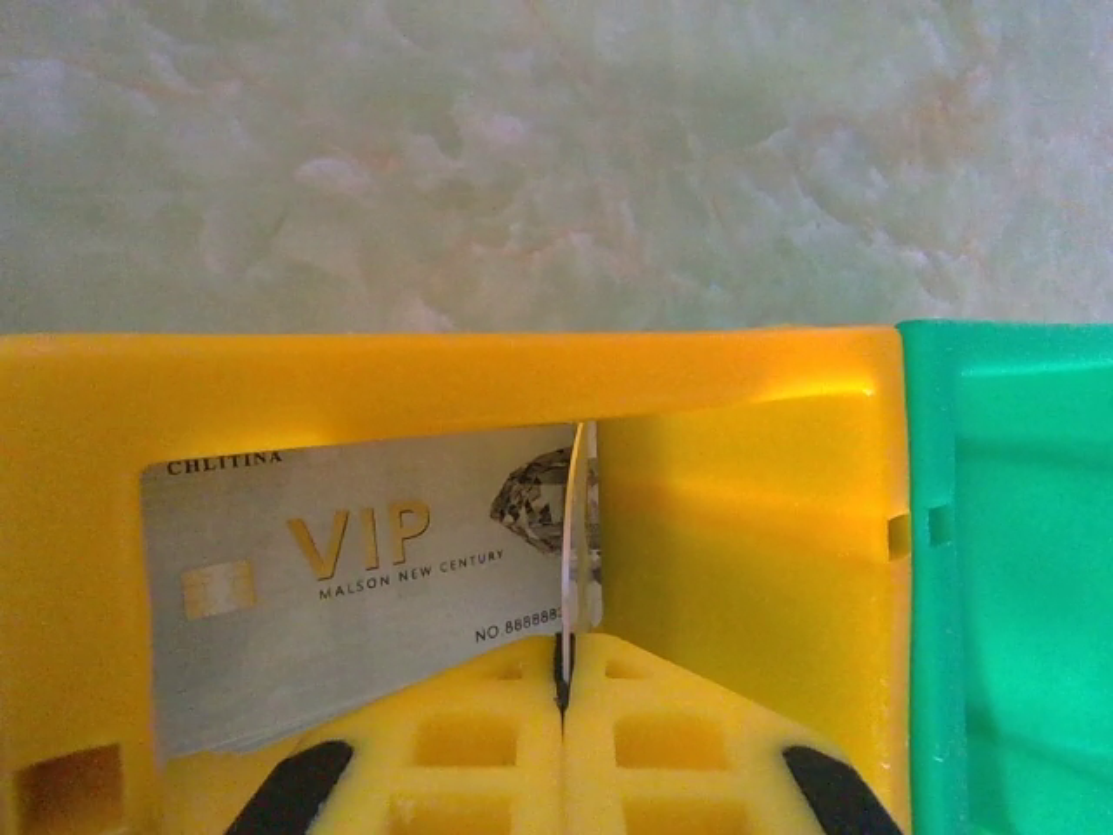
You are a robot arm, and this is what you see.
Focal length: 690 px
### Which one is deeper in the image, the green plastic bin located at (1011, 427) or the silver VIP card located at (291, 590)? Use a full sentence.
In terms of distance to the camera, between the silver VIP card located at (291, 590) and the green plastic bin located at (1011, 427) the larger belongs to the green plastic bin.

